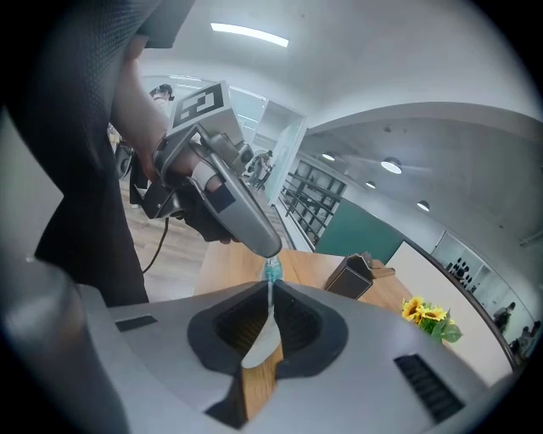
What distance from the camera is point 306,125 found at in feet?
8.034

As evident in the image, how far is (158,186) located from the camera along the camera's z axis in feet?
0.360

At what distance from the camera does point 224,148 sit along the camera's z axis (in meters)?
0.118

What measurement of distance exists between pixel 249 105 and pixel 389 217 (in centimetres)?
529.5

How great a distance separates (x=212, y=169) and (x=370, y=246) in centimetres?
111.1

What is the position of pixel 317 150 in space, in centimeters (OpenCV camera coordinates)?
(180.6, -268.2, 467.4)

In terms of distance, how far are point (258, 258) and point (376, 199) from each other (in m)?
5.392

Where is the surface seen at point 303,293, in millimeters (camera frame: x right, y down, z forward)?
(21, 53, 80)

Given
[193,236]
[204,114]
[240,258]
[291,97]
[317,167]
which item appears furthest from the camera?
[317,167]

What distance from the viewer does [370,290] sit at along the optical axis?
400mm

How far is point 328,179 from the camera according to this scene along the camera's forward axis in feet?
15.407

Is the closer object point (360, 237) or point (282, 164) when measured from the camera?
point (360, 237)

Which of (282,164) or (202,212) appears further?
(282,164)

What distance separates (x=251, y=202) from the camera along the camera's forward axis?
0.104 m

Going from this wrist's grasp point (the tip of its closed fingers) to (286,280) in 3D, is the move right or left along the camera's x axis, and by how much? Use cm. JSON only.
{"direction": "right", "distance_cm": 4.5}

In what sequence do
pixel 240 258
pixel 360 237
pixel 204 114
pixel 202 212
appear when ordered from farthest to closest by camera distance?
pixel 360 237
pixel 240 258
pixel 202 212
pixel 204 114

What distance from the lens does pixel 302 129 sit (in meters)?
2.468

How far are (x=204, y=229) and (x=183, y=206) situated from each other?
3.6 cm

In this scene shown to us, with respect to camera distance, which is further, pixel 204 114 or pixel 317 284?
pixel 317 284

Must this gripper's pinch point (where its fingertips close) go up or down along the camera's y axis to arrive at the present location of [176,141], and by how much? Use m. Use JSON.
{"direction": "up", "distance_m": 0.118}

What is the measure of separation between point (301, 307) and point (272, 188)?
10.204 feet

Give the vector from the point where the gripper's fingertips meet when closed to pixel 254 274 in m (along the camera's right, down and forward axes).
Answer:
(-0.040, 0.098, 0.213)

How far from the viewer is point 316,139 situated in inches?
155.82

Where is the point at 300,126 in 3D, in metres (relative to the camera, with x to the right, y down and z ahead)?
(0.611, -1.978, 2.437)

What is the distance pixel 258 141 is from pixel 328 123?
2.023 m

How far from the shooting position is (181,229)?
1.451 m

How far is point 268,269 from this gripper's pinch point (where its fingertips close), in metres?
0.011
